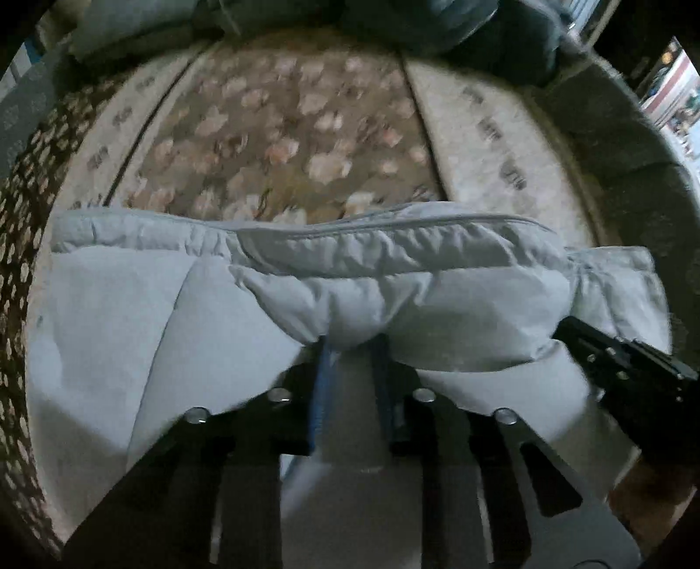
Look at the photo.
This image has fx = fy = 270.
Prompt: I need the actual distance from point (203,134) to the bed cover at (284,144), not the on-screen one. (Unit: cm)
If it isn't there, say 'not visible'.
Response: 12.1

